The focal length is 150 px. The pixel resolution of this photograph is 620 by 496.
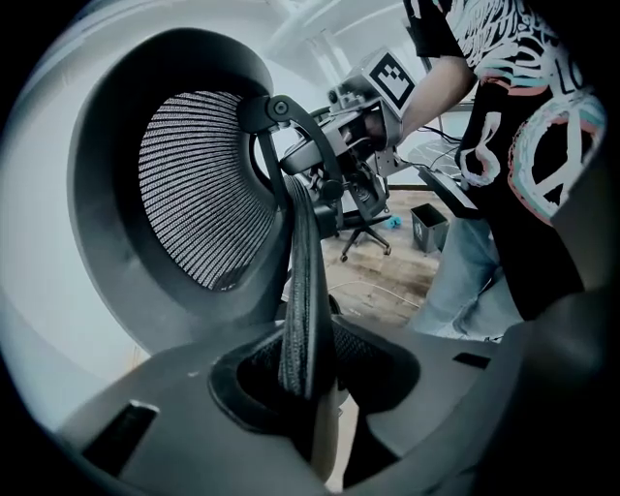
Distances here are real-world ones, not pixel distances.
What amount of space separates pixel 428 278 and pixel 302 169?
3.824ft

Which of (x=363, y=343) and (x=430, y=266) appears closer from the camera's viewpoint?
(x=363, y=343)

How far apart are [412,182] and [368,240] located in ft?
3.50

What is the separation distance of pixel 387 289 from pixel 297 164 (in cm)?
108.2

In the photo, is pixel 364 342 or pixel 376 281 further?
pixel 376 281

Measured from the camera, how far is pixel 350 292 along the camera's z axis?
109.5 centimetres

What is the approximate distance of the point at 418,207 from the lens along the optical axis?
0.98 m

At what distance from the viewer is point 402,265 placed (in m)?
1.03

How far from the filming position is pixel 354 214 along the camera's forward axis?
973 mm

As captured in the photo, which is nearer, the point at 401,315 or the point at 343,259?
the point at 401,315

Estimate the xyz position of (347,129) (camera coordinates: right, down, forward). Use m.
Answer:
(0.047, -0.145, 0.149)

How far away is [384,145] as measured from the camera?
154mm

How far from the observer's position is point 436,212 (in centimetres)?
88.6

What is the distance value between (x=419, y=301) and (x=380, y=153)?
3.365ft

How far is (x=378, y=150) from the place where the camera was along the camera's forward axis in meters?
0.17

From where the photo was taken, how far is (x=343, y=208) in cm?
96.4

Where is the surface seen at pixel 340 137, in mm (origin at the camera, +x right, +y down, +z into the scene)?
(38, -131, 149)
